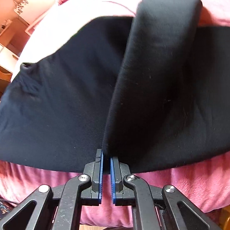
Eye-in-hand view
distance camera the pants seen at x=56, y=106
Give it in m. Roughly 0.167 m.
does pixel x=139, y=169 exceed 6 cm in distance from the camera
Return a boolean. True
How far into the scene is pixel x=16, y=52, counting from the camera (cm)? Roughly 145.1 cm.
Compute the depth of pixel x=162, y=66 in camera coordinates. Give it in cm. Roughly 10.4 cm.
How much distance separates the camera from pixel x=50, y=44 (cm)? Roughly 30.4 cm.
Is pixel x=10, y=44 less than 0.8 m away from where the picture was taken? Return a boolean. False
